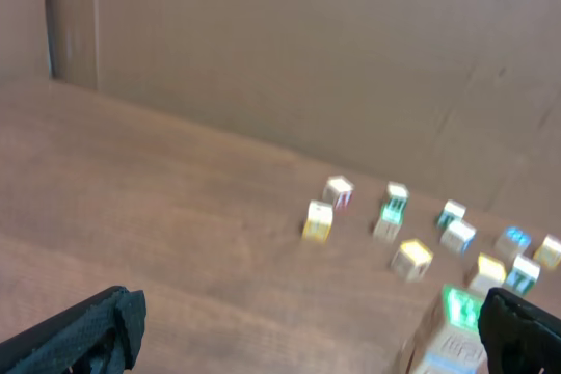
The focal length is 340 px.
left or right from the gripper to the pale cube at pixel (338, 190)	right
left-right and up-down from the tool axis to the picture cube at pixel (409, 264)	right by 13 centimetres, down by 18 centimetres
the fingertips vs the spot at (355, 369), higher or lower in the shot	higher
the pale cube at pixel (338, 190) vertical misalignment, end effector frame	down by 14 centimetres
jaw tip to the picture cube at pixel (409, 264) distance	32 centimetres
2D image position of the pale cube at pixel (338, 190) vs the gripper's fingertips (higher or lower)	higher
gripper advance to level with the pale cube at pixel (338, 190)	36 centimetres
